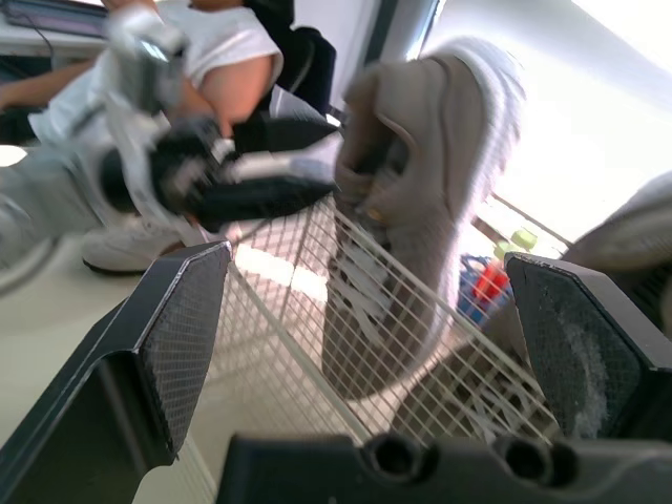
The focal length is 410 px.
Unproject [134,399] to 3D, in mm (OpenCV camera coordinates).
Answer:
(-31, 23, 63)

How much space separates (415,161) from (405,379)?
168 millimetres

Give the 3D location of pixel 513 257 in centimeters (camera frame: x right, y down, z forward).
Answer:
(4.3, 0.2, 9.9)

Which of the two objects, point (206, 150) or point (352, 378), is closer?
point (206, 150)

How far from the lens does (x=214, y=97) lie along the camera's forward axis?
36.41 inches

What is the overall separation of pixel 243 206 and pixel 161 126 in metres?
0.08

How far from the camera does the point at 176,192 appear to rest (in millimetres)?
236

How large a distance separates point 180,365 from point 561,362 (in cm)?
7.1

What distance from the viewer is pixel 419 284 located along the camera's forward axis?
27.3cm

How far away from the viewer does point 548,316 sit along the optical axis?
83 millimetres

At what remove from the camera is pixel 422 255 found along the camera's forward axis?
0.900 ft

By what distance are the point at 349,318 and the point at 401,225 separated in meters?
0.09

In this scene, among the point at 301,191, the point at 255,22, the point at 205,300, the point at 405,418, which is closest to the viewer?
the point at 205,300

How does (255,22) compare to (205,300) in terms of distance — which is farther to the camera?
(255,22)

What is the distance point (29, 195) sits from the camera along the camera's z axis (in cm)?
26.2

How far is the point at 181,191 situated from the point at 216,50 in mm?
799

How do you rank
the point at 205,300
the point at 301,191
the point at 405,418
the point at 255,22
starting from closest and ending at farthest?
the point at 205,300 → the point at 301,191 → the point at 405,418 → the point at 255,22

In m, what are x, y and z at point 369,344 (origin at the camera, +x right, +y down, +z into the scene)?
(0.023, 0.071, 0.310)

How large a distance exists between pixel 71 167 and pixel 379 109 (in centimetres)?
19.9

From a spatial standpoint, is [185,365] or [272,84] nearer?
[185,365]

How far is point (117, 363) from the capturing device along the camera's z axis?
0.195 feet

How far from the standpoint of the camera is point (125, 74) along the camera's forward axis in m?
0.23

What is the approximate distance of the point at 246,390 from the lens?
367 millimetres
